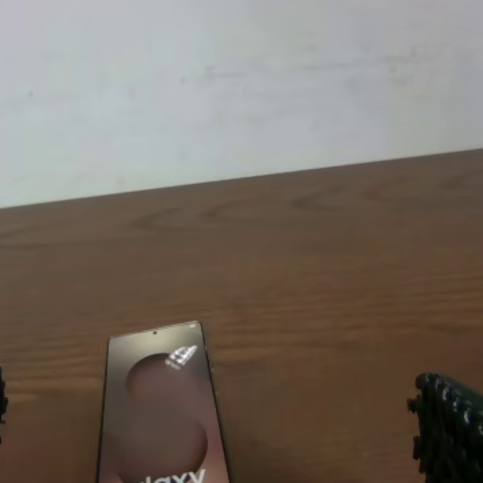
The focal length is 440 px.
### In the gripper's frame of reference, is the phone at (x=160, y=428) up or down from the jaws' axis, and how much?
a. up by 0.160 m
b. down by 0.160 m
b

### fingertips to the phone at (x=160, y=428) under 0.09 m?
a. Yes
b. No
b

